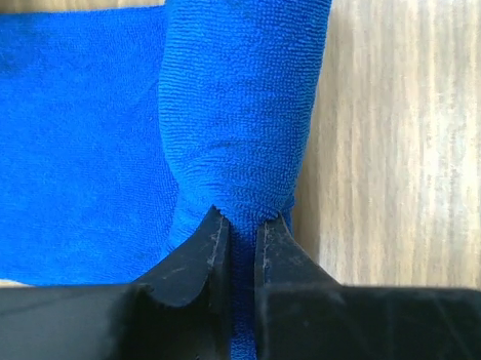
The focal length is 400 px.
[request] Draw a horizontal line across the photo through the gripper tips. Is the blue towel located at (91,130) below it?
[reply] nope
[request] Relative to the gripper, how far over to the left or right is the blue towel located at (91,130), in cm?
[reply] 7.2 cm left
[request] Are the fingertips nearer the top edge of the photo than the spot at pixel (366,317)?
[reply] yep
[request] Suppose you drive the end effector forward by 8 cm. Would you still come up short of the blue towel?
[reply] nope
